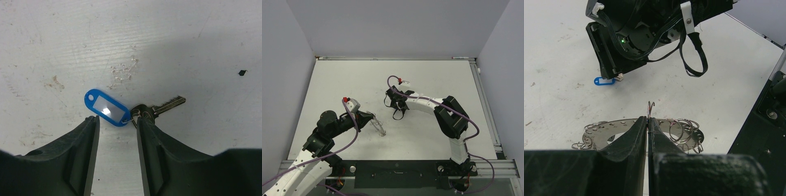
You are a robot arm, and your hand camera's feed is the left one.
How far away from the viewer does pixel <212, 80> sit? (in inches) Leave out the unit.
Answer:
6.2
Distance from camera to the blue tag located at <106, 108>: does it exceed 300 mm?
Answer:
no
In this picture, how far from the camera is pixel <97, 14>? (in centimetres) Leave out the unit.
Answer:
15.4
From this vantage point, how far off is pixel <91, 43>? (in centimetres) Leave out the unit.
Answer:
15.9
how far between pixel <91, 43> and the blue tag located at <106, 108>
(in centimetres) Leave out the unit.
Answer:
6.2
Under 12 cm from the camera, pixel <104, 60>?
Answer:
no
